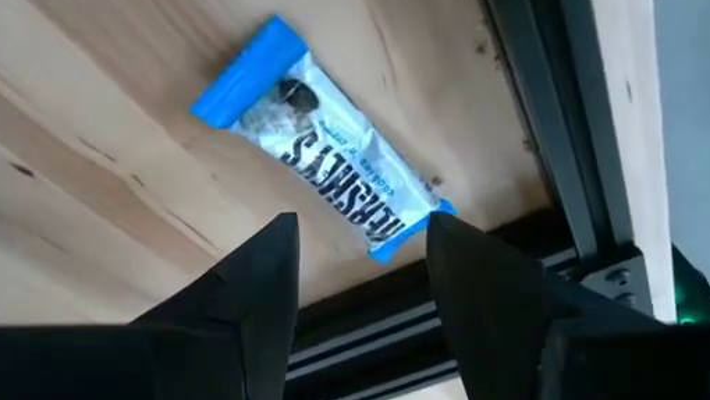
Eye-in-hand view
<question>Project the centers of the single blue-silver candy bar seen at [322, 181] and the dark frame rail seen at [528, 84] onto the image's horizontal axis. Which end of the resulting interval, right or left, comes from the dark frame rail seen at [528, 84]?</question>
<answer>Right.</answer>
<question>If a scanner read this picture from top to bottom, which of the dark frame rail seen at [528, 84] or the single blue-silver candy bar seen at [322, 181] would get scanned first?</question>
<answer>The dark frame rail.</answer>
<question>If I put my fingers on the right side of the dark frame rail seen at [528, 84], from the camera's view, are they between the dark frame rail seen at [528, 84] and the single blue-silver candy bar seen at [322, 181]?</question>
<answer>No.</answer>
